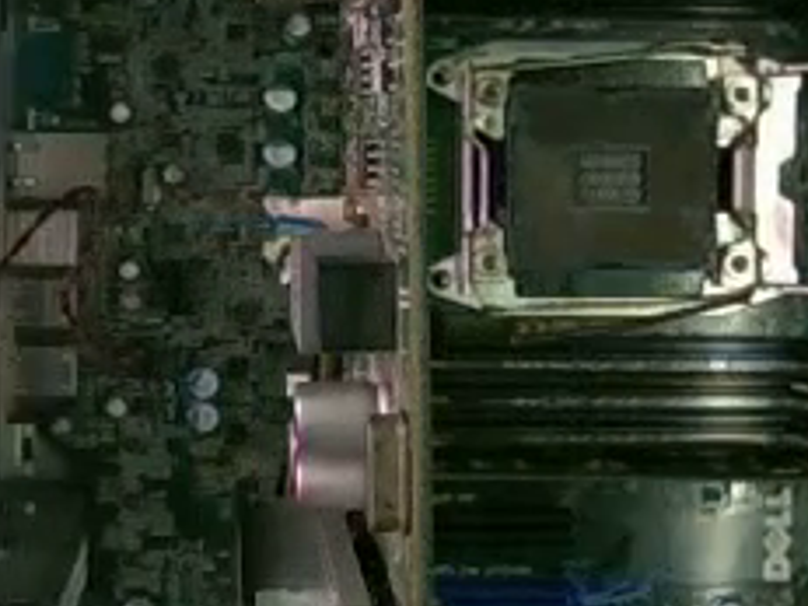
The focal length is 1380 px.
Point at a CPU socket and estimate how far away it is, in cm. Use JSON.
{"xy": [627, 169], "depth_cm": 37.9}
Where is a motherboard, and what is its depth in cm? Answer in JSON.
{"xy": [753, 159], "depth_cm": 37.3}
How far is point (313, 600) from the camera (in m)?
0.124
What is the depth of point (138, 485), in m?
0.380
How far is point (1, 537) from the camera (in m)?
0.312
